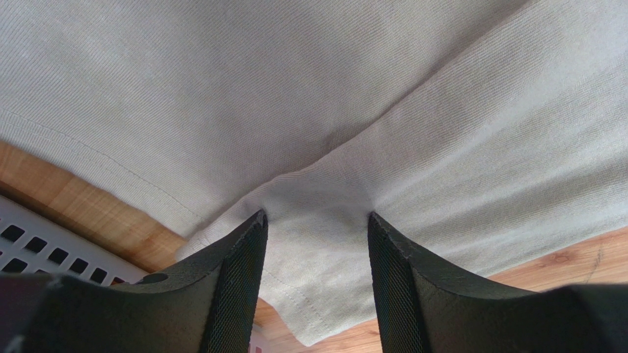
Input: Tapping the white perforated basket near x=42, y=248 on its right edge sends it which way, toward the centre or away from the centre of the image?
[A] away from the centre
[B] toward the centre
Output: A
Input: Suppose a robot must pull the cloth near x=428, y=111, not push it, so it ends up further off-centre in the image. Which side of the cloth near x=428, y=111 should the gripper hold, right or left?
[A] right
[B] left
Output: A
